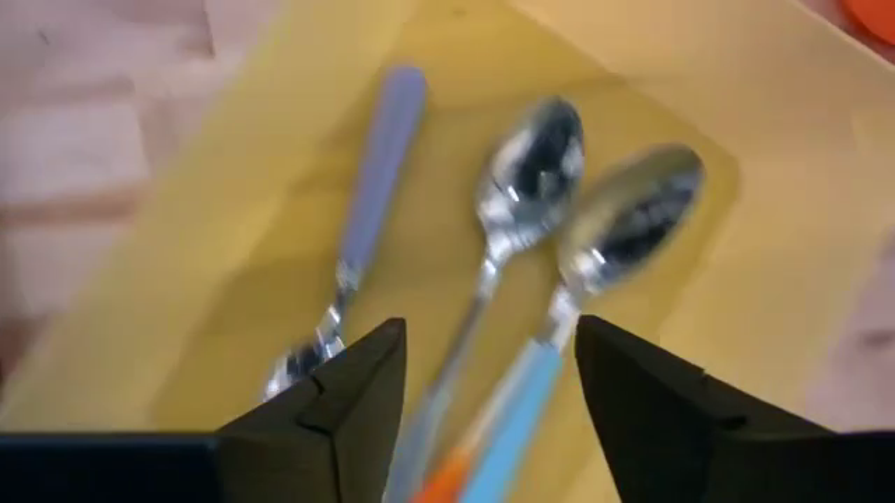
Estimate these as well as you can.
(1) The blue-and-orange handle at pixel (515, 421) is the target. Which way does the lavender handle at pixel (367, 183) have to move in the image to reach it, right or left?
Solution: Right
(2) Which side of the all-metal spoon at pixel (525, 161) are the jaws on in the picture, left or right?
Solution: Left
(3) Would a 3 cm advance of the gripper push its fingertips past the spot where they're even with the blue-and-orange handle at pixel (515, 421)?
Solution: No
(4) To steer the gripper away from the blue-and-orange handle at pixel (515, 421), which vertical direction in the image is correct?
Solution: Up
